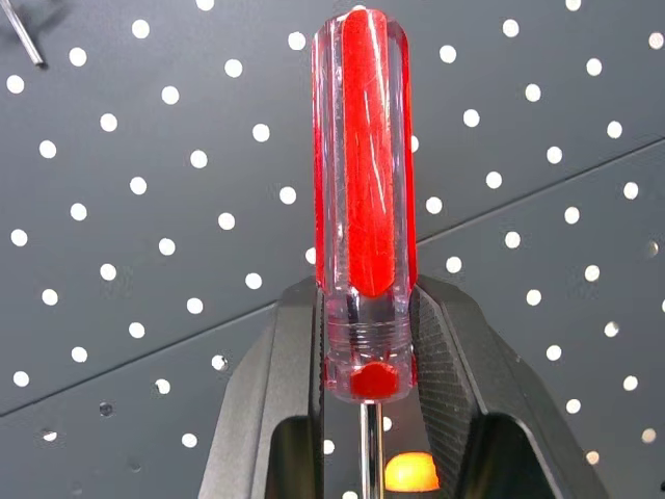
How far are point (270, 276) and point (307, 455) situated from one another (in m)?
0.093

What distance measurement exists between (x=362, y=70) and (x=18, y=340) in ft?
0.496

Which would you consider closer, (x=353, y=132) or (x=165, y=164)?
(x=353, y=132)

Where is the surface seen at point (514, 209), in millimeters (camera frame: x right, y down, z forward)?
(66, -15, 148)

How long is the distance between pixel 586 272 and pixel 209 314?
0.140 m

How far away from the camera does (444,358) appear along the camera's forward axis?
71 mm

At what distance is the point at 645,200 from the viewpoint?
150 mm

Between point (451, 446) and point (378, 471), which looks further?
point (378, 471)

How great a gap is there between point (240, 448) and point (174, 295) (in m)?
0.103

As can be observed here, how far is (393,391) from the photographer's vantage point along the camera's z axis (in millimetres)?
90

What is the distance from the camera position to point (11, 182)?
5.58 inches

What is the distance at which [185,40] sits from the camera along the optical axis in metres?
0.141

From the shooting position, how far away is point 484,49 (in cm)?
14.3

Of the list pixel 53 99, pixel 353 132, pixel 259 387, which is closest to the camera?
pixel 259 387

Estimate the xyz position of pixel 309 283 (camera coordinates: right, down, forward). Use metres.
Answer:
(-0.006, 0.007, 0.096)

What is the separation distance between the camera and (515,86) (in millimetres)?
145

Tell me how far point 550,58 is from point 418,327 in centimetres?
11.7

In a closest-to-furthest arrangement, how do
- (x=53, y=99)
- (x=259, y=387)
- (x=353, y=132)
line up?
1. (x=259, y=387)
2. (x=353, y=132)
3. (x=53, y=99)

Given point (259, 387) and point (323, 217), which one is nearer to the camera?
point (259, 387)

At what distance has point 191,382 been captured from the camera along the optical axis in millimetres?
150

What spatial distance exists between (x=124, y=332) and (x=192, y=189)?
5.7 cm

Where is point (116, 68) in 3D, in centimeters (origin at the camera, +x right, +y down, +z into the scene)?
(-7.5, -6.4, 14.0)

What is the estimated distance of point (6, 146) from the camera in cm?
14.1
